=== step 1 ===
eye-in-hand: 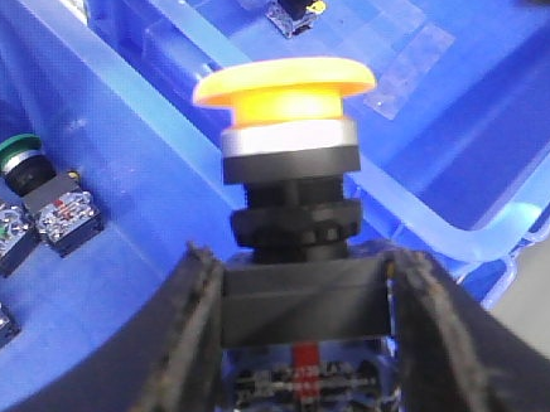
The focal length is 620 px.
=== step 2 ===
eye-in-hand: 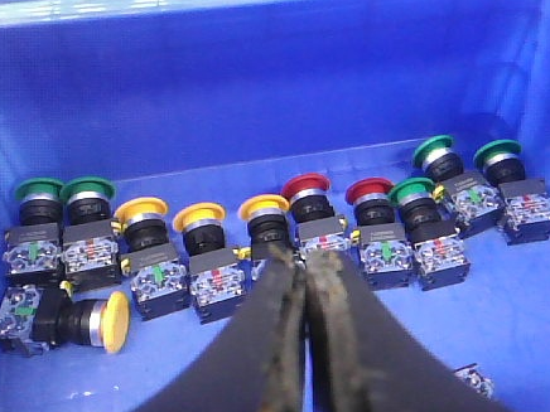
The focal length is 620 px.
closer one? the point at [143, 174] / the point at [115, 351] The point at [115, 351].
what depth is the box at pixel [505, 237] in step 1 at 0.284 m.
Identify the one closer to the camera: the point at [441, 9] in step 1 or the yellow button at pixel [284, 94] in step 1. The yellow button at pixel [284, 94] in step 1.
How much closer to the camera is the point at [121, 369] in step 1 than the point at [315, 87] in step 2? 0.380 m.
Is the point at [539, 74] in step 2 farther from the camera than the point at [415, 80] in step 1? No.
